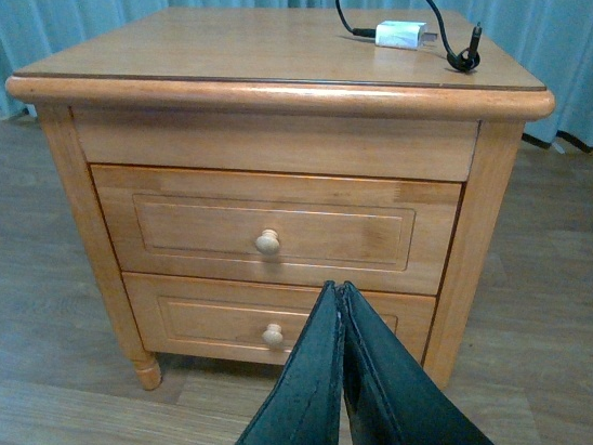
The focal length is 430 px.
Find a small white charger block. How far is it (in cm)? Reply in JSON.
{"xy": [402, 34], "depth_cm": 45.3}
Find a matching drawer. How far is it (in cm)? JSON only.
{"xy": [269, 336], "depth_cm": 53.4}
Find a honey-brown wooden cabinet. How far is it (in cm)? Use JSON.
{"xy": [272, 92], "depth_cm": 37.0}
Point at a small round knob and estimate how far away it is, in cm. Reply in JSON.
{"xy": [267, 241], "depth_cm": 44.8}
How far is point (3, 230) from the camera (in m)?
1.028
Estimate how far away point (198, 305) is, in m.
0.543
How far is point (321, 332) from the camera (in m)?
0.080
